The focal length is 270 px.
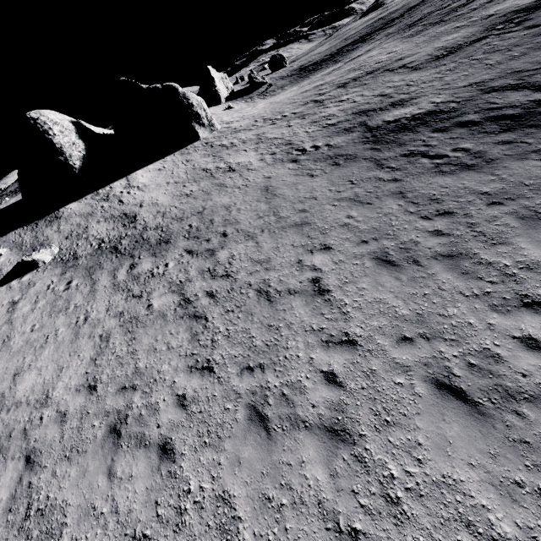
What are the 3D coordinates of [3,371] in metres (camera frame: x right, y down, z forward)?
(-10.45, 3.96, 10.60)

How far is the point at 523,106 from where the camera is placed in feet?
39.1

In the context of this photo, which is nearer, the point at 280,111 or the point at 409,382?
the point at 409,382

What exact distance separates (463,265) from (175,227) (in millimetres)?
14111

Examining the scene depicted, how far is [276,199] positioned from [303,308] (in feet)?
26.1

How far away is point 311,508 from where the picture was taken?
4859 millimetres

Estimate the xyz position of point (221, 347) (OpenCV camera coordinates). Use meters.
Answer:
(-1.53, 2.37, 8.39)

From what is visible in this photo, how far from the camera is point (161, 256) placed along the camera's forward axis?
46.2 feet

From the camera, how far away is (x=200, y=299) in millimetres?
10445

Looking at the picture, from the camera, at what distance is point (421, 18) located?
38.0m

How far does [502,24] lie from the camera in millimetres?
20312

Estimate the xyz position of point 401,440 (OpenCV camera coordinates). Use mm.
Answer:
(2489, 3225, 5121)

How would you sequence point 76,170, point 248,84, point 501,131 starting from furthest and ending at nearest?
1. point 248,84
2. point 76,170
3. point 501,131

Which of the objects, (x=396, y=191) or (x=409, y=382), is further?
(x=396, y=191)

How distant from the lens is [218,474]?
228 inches

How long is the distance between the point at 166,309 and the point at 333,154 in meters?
12.8

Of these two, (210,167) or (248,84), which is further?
(248,84)

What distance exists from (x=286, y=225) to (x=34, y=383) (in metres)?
11.3

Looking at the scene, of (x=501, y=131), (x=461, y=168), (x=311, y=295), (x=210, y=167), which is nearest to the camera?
(x=311, y=295)

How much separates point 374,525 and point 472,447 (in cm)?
213

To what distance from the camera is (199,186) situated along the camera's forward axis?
19.7 m

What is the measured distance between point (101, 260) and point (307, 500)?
1567 cm

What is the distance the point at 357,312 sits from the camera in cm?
758
